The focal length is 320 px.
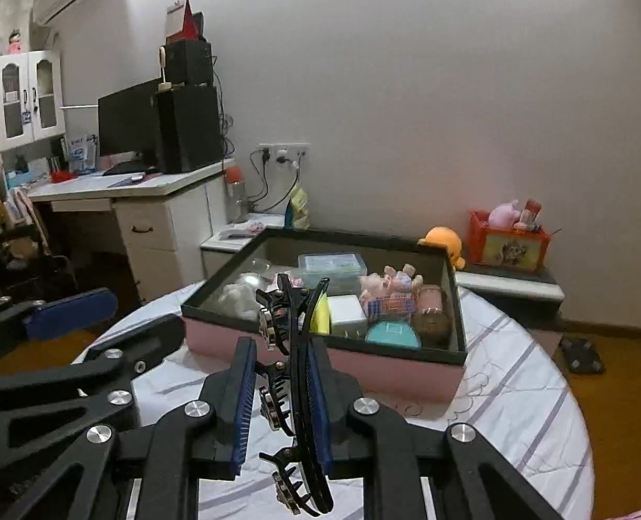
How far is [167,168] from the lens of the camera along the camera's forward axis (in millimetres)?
1197

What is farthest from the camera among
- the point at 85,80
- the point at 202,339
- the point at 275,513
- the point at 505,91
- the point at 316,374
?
the point at 85,80

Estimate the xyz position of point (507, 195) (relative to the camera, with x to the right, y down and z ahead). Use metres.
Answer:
(0.824, -0.280, 1.222)

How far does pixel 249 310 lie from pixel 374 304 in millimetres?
134

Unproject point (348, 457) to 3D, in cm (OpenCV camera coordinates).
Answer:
(0.7, 4.3, 6.2)

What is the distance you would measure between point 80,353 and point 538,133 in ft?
7.480

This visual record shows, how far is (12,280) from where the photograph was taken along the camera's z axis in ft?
3.787

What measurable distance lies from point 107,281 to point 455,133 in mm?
2150

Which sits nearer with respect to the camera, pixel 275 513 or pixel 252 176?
pixel 275 513

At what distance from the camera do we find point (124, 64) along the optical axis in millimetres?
1373

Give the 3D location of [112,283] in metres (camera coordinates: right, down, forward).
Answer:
(-1.323, 0.147, 1.766)

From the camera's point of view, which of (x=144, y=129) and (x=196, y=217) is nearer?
(x=196, y=217)

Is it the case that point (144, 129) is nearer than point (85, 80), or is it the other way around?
point (144, 129)

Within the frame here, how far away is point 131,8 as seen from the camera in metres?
1.198

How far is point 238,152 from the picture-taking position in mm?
1458

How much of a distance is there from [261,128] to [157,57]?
2.500ft

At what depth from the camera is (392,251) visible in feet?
1.509

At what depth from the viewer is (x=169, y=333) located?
0.129m

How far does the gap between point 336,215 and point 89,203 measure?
1.117 m

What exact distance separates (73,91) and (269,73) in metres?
1.530

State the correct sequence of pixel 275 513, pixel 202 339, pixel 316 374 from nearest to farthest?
pixel 316 374 → pixel 275 513 → pixel 202 339

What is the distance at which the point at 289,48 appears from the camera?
1.182 metres

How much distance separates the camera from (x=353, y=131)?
1.289 m
